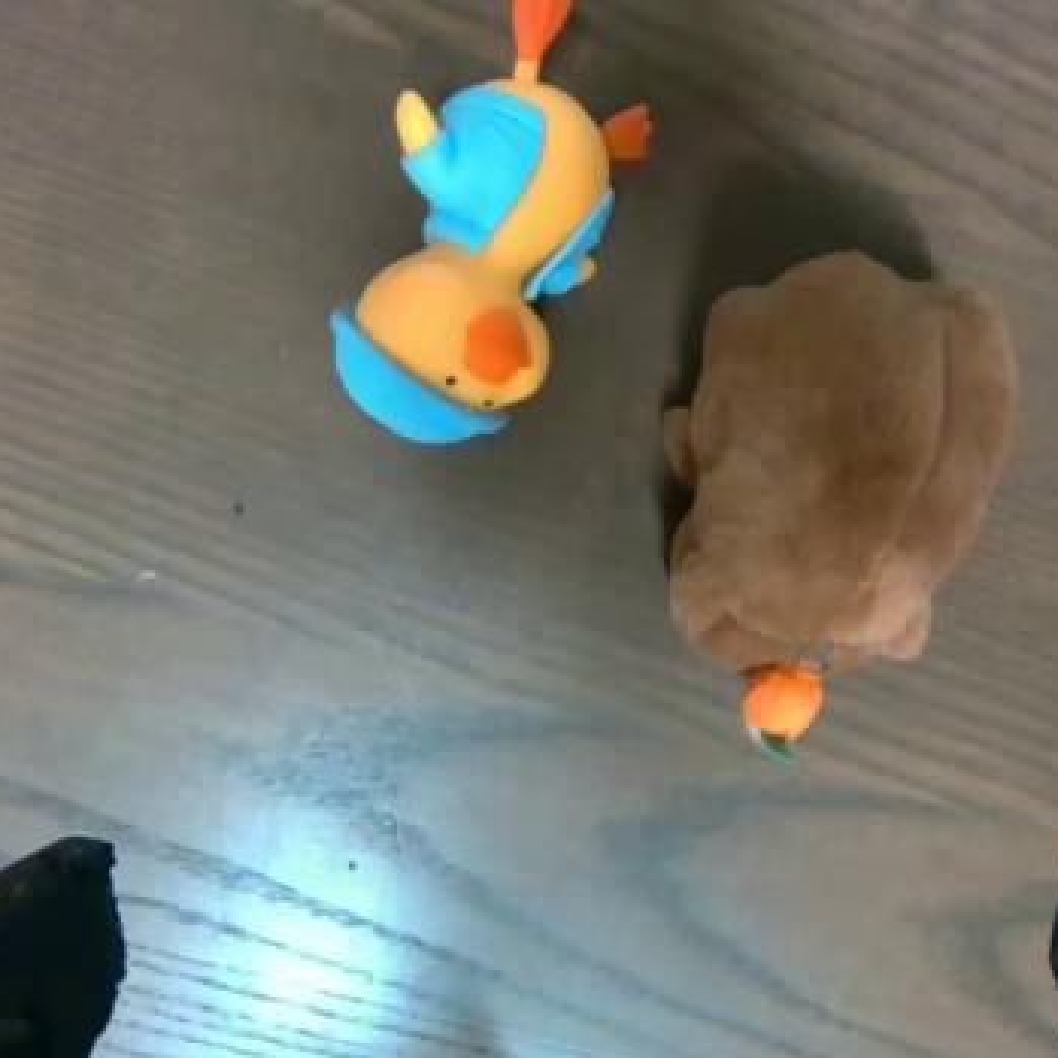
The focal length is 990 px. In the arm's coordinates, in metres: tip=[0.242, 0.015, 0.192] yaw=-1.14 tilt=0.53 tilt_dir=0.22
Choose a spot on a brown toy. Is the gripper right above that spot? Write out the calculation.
Brown toy: pixel (841, 438)
Spot straight below the gripper: (490, 699)
Offset right in the image ≈ 0.076 m
Offset up in the image ≈ 0.066 m
Image right, in the arm's axes = (cos(yaw), sin(yaw)) = (cos(-1.14), sin(-1.14)) = (0.418, -0.909)
Image up, in the arm's axes = (-sin(yaw), cos(yaw)) = (0.909, 0.418)
Move = offset right × image right + offset up × image up = 0.076 × (0.418, -0.909) + 0.066 × (0.909, 0.418) = (0.092, -0.041) m
Target = tip + move = (0.242, 0.015) + (0.092, -0.041) = (0.334, -0.026) m
Length of the move = √(0.092² + (-0.041)²) = 0.101 m
Lined up (within 0.02 m)? 0.101 ≥ 0.02, so no
